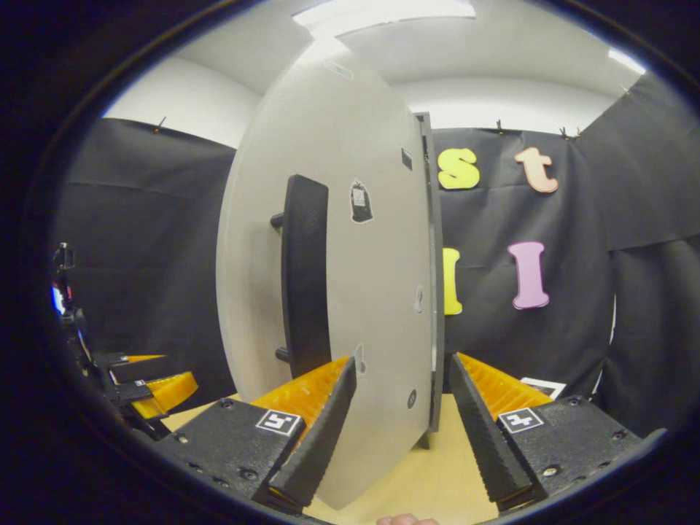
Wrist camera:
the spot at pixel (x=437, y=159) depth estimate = 97 centimetres
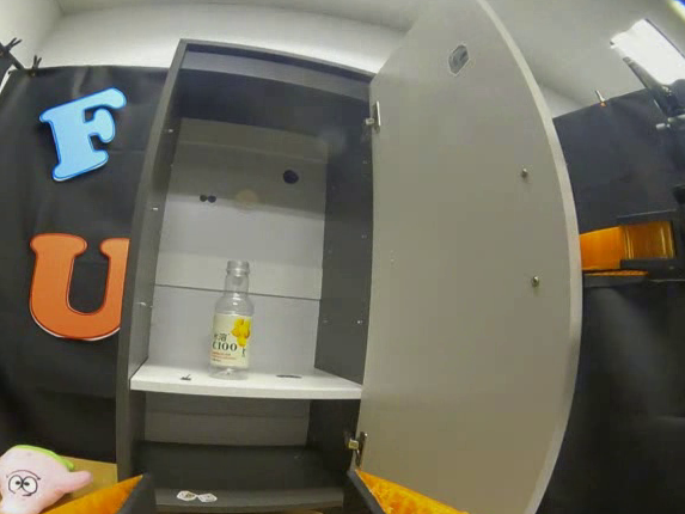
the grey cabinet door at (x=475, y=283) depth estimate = 36 centimetres
